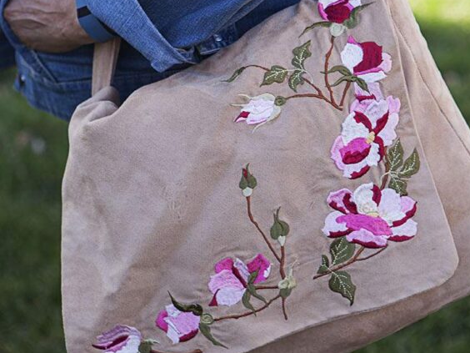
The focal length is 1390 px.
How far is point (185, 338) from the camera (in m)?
1.303
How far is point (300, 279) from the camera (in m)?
1.300
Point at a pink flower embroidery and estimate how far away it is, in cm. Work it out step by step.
Pixel: (370, 216)
Opposite edges: (328, 214), (416, 223)
Size in the image = sqrt((416 - 328)**2 + (223 - 214)**2) = 88 px
Real size ~ 8.2 cm
Distance = focal length * real size / size in the image = 1390 * 8.2 / 88 = 129.5 cm
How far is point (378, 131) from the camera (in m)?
1.304
